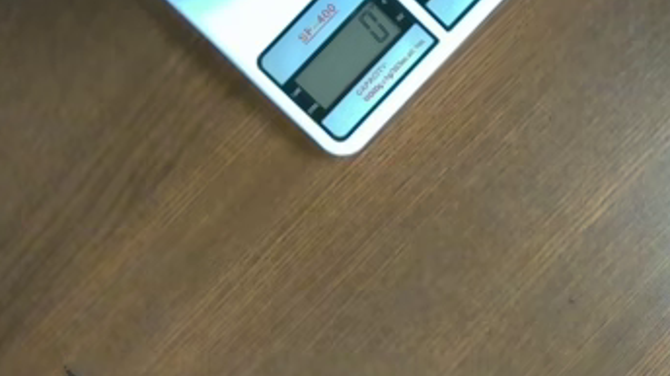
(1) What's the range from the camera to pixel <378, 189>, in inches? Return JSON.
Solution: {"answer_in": 12.2}
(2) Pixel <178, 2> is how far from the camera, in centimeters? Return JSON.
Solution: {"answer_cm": 30.7}
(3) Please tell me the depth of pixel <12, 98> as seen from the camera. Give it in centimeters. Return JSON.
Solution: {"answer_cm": 33.7}
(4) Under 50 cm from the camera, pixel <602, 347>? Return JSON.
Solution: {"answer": true}
